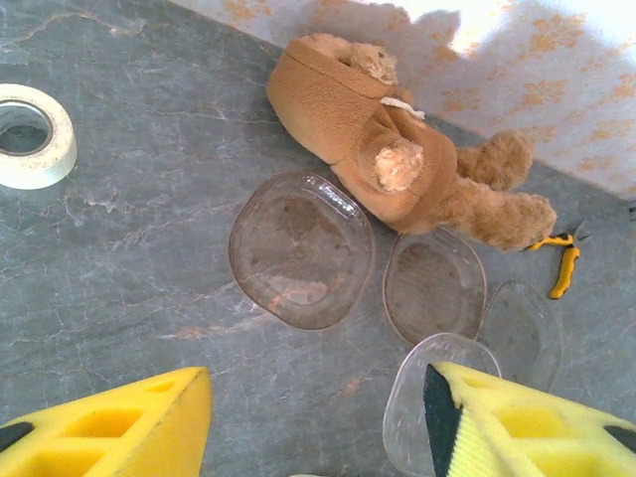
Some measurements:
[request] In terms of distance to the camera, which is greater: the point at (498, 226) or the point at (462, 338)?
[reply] the point at (462, 338)
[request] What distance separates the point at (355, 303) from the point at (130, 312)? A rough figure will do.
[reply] 0.21 metres
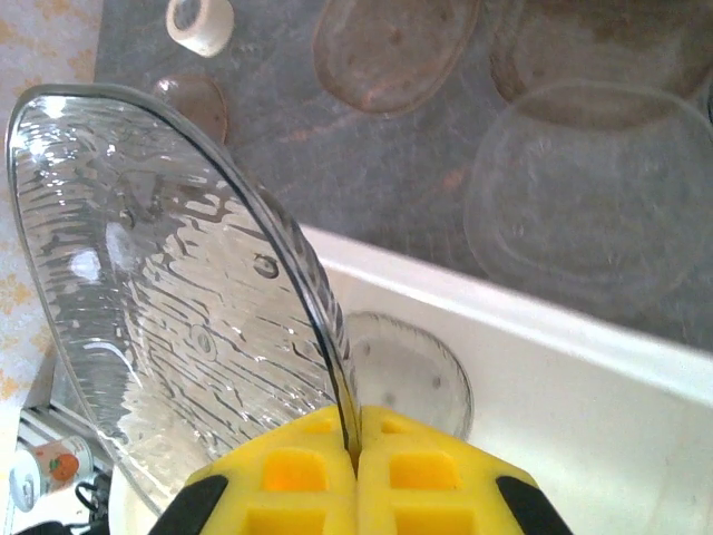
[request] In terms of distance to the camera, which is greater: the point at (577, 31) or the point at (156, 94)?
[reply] the point at (156, 94)
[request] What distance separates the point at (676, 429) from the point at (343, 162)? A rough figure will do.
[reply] 0.32 metres
